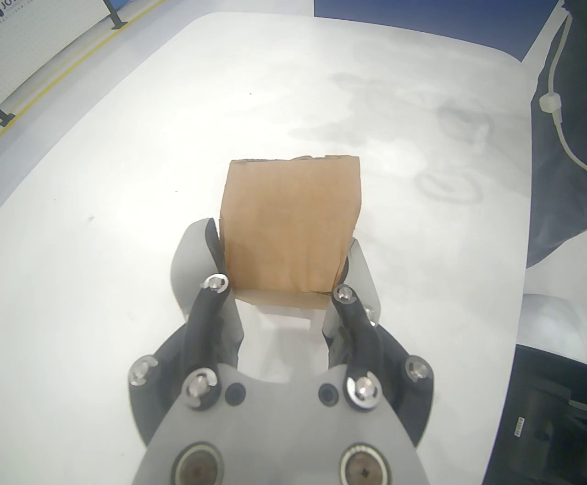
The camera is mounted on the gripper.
Question: Camera-to-spot at pixel <166, 207> range? Roughly is fine.
Answer: 245 millimetres.

Question: Distance, the spot at pixel <167, 23> to the spot at pixel <71, 346>? Roughly is fine.
Answer: 2900 millimetres.

Question: Can you tell me whether the spot at pixel <87, 299> or the spot at pixel <97, 443> is closer to the camera?
Answer: The spot at pixel <97, 443>.

Question: Camera-to-spot at pixel <149, 44> range? Roughly is fine.
Answer: 1769 millimetres.

